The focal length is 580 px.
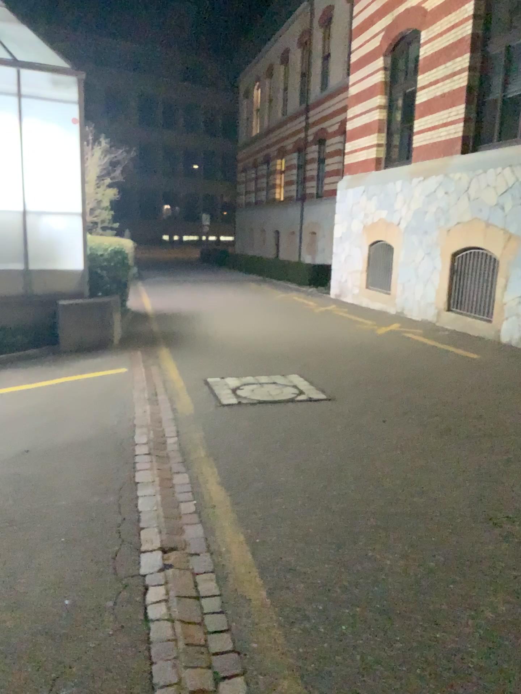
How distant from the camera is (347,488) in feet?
11.6

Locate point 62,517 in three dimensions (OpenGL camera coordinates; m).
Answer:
(-1.06, -0.96, -3.10)

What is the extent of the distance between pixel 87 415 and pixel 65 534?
1921mm

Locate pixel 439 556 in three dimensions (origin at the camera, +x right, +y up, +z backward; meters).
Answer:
(0.87, -1.04, -2.79)

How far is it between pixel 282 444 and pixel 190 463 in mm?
737

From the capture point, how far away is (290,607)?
7.86ft

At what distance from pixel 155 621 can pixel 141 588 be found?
0.76ft

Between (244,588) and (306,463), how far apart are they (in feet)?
4.81

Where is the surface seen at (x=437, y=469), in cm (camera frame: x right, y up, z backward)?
(117, -86, -383)

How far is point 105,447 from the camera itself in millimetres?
4078

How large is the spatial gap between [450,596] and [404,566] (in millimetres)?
266

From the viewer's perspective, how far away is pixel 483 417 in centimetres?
485

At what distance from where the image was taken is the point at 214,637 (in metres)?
2.21

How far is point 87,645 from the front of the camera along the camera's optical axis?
84.6 inches

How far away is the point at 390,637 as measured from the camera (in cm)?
222

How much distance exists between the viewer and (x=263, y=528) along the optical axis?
3.05m

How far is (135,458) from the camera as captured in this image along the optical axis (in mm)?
3881
